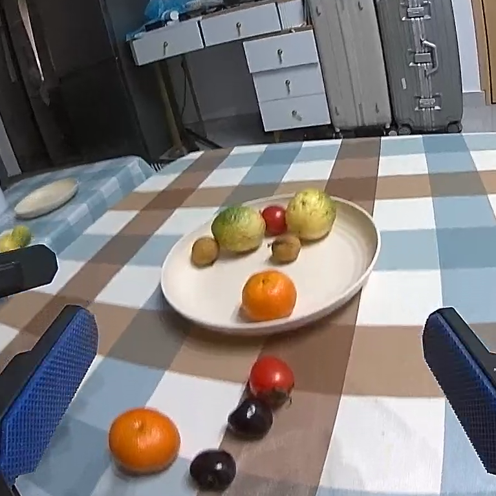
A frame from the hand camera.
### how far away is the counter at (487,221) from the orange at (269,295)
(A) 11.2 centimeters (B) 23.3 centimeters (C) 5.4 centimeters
(B)

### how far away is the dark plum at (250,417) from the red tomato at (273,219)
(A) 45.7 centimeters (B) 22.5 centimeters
(B)

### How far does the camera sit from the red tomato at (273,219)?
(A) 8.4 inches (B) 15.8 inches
(B)

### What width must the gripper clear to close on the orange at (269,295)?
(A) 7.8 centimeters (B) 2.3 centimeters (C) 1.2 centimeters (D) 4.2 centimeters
(D)

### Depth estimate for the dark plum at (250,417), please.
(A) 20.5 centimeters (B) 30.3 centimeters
(A)

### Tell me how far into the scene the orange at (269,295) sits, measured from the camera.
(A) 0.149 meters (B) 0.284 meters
(B)

